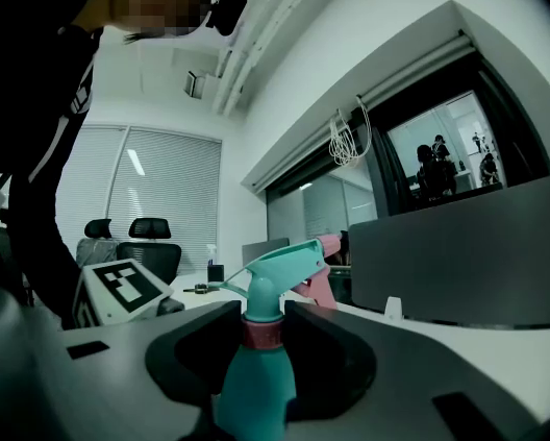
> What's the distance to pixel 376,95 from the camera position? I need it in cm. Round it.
roughly 64 centimetres
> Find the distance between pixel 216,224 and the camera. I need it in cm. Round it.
roughly 163 centimetres
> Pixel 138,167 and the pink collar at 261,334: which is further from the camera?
pixel 138,167
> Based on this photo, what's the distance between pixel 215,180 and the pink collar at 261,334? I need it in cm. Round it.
roughly 183 centimetres
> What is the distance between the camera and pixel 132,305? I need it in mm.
roughly 88 millimetres
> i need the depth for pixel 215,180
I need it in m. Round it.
roughly 1.70 metres
